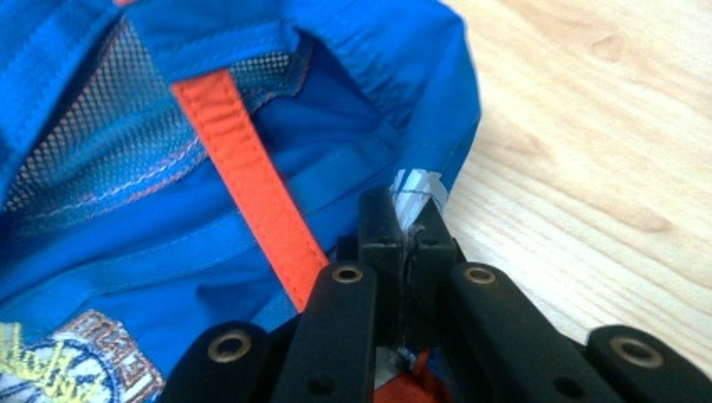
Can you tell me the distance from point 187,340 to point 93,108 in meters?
0.07

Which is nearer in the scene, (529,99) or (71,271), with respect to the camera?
(71,271)

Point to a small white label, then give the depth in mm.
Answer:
(417, 185), 94 mm

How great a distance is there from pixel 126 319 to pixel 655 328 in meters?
0.15

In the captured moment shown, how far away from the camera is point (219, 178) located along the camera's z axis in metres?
0.10

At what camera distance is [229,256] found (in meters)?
0.09

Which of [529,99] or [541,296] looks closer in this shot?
[541,296]

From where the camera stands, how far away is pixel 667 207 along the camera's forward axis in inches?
4.84

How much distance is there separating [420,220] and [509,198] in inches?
1.92

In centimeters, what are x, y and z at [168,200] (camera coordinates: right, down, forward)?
(-4.7, 0.0, 9.2)

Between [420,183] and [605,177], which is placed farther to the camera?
[605,177]

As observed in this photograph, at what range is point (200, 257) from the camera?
90 mm

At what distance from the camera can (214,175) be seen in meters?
0.10

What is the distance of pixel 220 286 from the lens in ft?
0.29

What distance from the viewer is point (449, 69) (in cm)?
9.9

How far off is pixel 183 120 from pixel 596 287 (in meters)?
0.13

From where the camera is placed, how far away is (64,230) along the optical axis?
0.288 ft

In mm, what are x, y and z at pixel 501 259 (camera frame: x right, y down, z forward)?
(46, 18, 113)
